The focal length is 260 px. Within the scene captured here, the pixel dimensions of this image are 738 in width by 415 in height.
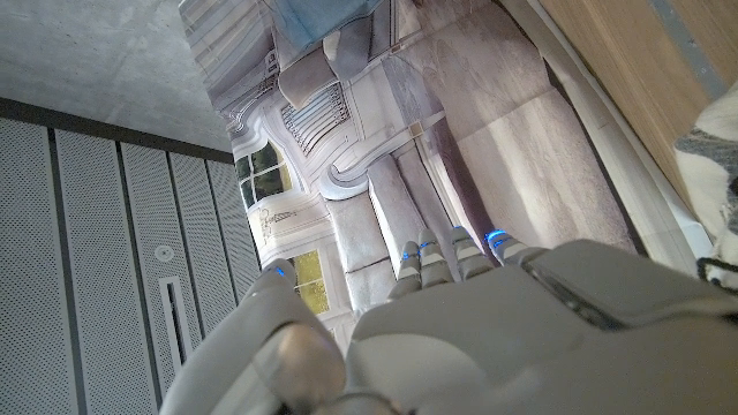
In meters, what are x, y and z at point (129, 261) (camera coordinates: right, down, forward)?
(-0.999, 0.156, 1.062)

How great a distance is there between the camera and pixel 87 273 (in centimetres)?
94.2

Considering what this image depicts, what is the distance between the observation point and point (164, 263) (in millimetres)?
1166

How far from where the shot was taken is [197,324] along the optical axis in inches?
46.79

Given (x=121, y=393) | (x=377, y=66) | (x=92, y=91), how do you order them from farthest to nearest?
(x=92, y=91), (x=121, y=393), (x=377, y=66)

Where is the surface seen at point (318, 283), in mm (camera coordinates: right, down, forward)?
(-136, 153, 678)

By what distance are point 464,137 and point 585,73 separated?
0.189 meters

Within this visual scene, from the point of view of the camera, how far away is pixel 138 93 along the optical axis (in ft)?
3.566

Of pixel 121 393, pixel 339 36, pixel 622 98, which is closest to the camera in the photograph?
pixel 622 98

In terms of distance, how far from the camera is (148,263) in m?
1.114

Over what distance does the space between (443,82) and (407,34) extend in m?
0.146

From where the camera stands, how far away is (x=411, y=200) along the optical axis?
1.718ft

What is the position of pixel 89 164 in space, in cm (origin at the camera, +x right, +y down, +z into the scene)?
(-115.9, -21.2, 105.4)

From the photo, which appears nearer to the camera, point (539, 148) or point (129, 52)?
point (539, 148)

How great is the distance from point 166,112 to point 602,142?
159.8cm

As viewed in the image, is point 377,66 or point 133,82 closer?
point 377,66

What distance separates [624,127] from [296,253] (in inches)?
27.17

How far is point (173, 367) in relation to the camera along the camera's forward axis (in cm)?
105.8

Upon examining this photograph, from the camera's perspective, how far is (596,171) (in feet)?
1.213

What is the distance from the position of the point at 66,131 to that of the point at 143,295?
677mm

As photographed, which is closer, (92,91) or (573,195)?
(573,195)

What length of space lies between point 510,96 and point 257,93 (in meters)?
0.676

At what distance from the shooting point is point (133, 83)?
103.8 cm
